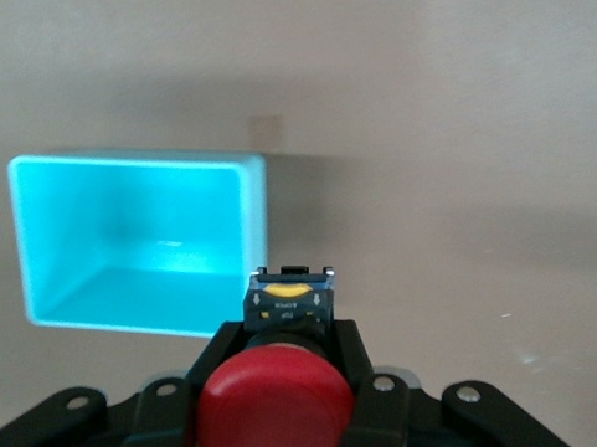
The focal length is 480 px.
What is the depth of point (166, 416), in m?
0.101
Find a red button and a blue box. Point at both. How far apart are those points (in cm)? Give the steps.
Red button: at (274, 401), depth ≈ 10.9 cm
Blue box: at (139, 241), depth ≈ 36.0 cm
Gap in the image plane ≈ 12.5 cm
Depth gap = 36.0 - 10.9 = 25.1 cm
Straight-line distance = √(gap in the image plane² + depth gap²) = √(12.5² + 25.1²) = 28.0 cm
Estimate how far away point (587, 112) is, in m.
0.307
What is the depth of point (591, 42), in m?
0.298
